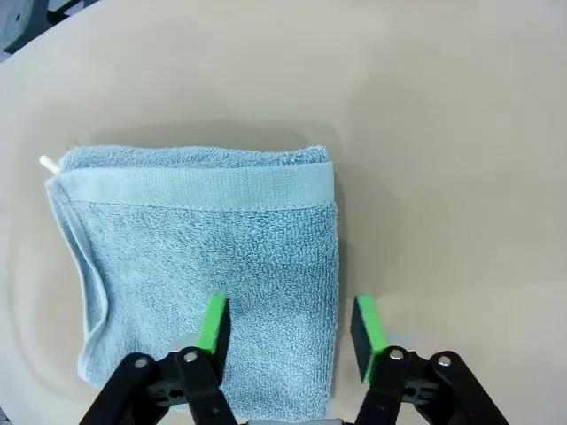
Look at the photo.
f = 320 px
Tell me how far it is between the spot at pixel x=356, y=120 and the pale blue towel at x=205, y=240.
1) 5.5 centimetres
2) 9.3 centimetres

2) 9.3 centimetres

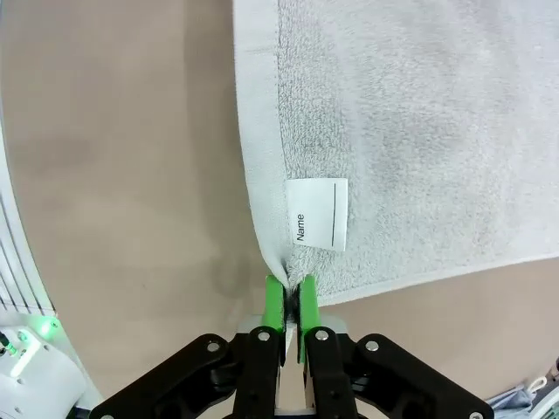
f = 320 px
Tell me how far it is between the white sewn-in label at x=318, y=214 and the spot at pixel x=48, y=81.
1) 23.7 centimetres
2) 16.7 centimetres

2) 16.7 centimetres

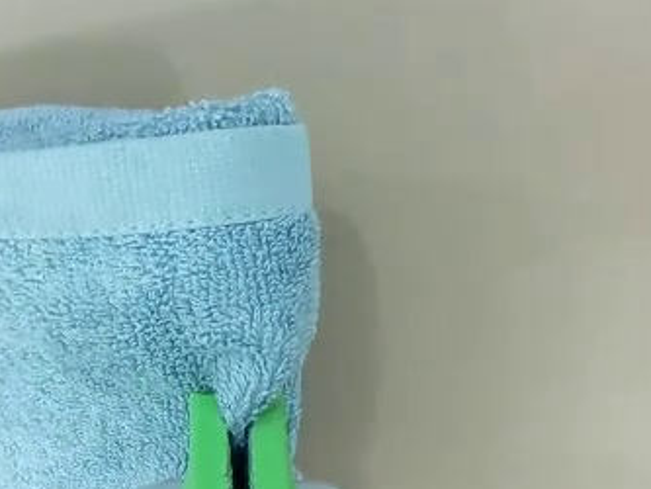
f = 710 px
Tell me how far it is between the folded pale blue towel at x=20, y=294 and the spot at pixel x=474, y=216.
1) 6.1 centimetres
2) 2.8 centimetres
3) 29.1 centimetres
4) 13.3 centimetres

4) 13.3 centimetres

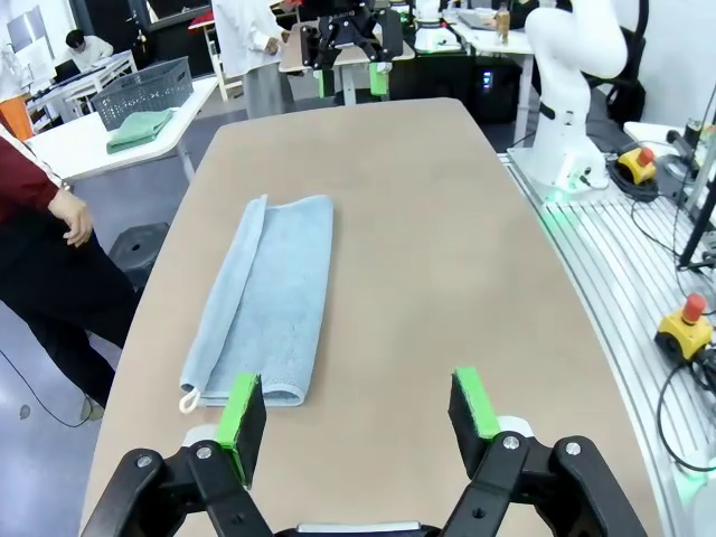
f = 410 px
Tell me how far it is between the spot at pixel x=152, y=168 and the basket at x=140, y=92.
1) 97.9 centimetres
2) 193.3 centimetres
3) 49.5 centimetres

2) 193.3 centimetres

